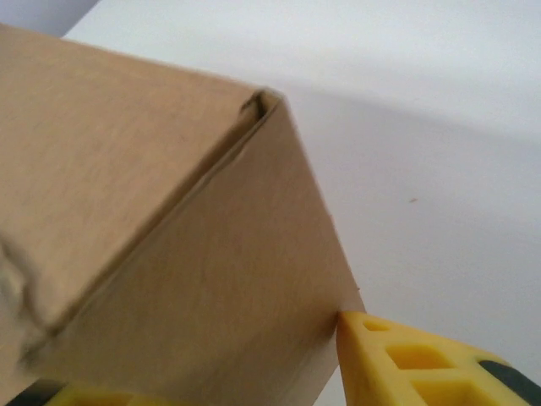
The end effector reaches the cardboard at 173,266 with its fingertips after moving 2 centimeters to the left, 4 centimeters up and 3 centimeters back.
